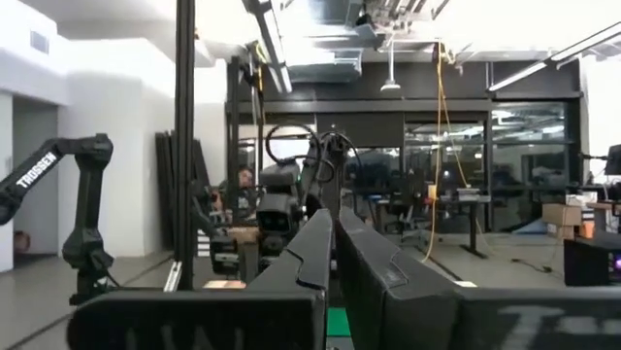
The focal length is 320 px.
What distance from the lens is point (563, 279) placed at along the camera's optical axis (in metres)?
3.170

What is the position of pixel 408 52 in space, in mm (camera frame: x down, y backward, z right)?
(-1773, -4628, 1474)

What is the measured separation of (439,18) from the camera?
3855mm

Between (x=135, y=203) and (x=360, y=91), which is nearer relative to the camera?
(x=135, y=203)

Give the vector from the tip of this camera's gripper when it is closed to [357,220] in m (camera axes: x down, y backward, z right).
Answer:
(-0.005, 0.015, 0.004)

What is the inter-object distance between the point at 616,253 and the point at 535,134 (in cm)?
228.6

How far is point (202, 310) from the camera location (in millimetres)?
36

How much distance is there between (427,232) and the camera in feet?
14.921

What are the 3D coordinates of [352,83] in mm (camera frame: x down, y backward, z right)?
(-1368, -4772, 665)

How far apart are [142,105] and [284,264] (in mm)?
4282

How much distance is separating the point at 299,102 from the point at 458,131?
241.2cm

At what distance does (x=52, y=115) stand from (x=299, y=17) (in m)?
3.200

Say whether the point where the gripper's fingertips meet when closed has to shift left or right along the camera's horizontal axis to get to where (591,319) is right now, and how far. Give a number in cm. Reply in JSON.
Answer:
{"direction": "right", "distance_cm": 2.1}

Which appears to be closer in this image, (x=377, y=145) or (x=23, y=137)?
(x=23, y=137)

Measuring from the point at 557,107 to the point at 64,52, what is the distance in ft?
22.094

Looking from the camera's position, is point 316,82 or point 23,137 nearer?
point 23,137

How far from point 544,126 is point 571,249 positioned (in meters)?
2.222

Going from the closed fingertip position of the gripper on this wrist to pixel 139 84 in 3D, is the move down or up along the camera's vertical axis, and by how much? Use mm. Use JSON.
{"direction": "up", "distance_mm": 1093}

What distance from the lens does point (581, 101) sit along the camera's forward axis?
4.582m

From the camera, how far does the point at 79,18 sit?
377.2 centimetres

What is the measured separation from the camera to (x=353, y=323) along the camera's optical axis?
0.265 ft

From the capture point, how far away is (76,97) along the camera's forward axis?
3788 millimetres

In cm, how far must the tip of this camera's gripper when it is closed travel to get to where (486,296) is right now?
7.4

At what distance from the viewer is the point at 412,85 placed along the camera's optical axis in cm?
473.6

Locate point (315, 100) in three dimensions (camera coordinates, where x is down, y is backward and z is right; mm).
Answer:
(-1105, -4785, 109)
